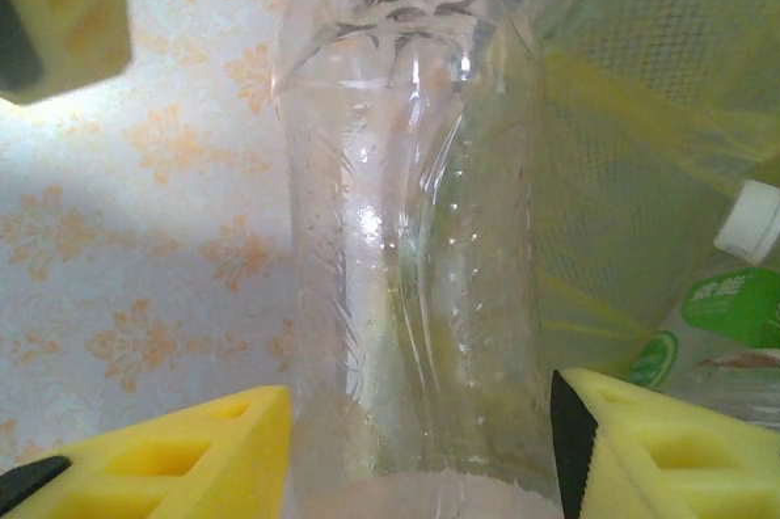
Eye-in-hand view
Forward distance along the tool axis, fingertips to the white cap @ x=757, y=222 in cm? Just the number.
10.5
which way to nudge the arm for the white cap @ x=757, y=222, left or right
right
